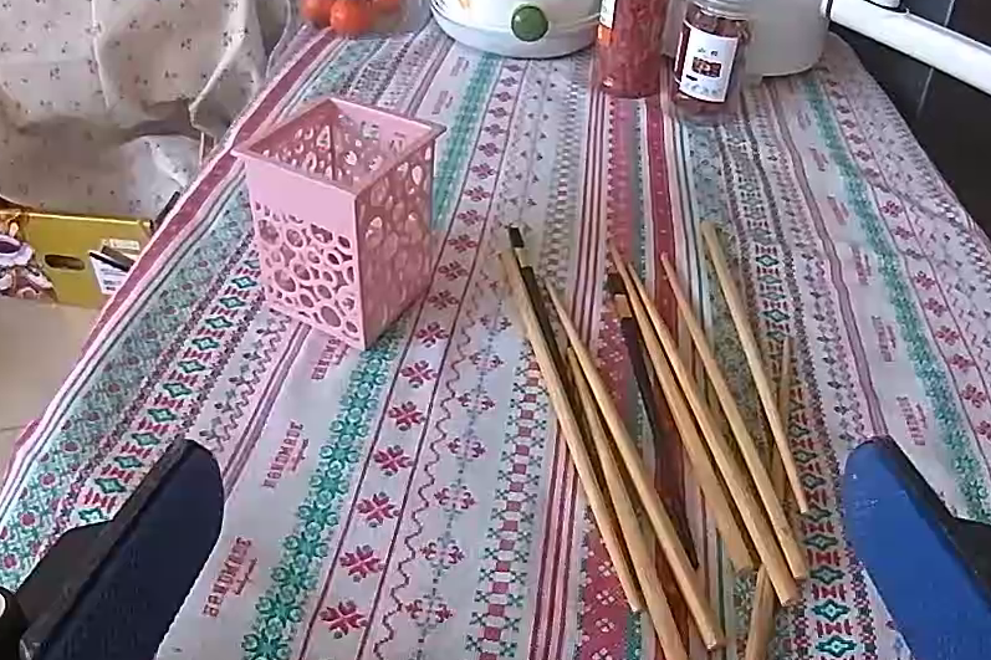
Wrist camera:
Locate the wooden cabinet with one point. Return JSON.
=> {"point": null}
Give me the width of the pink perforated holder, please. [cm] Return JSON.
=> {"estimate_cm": 9.4}
